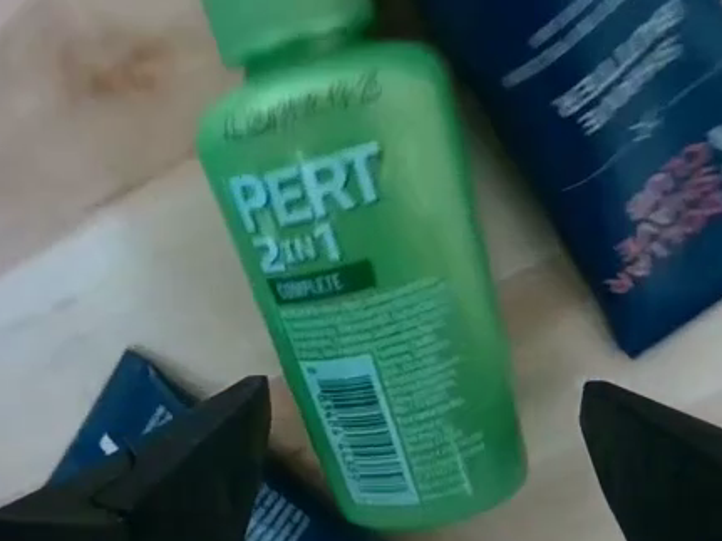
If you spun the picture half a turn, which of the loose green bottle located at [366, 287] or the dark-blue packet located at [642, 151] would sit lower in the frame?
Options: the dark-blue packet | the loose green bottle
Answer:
the dark-blue packet
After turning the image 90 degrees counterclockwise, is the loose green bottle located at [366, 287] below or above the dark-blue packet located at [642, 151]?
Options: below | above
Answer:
below
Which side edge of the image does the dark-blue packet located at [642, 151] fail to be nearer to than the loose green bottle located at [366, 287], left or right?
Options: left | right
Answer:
left
